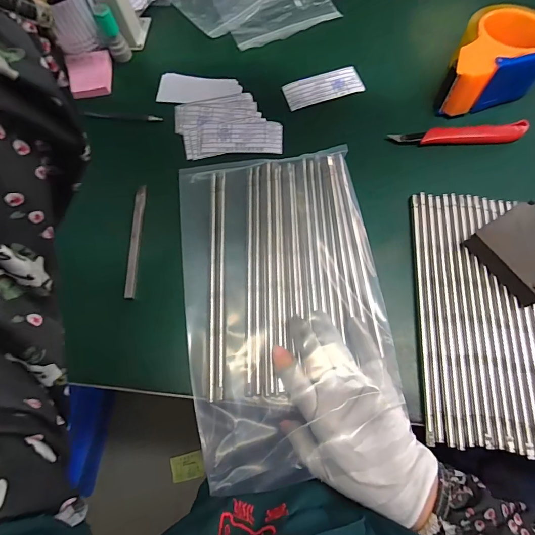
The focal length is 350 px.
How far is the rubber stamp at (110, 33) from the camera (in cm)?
45.6
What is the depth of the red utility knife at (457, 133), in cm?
40.7
